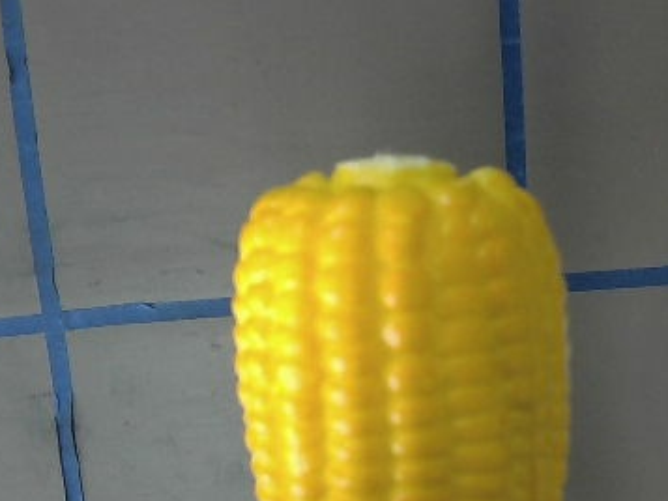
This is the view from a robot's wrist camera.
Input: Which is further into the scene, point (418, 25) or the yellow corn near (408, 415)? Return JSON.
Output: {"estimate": "point (418, 25)"}
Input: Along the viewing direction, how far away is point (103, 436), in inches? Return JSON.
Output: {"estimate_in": 17.8}
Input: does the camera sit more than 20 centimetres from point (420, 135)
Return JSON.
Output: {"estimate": true}
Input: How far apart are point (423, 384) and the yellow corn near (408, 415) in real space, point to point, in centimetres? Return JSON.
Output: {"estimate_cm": 0.5}
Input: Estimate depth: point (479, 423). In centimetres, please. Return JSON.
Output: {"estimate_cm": 11.7}
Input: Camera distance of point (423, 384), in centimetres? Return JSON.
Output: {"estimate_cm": 11.5}
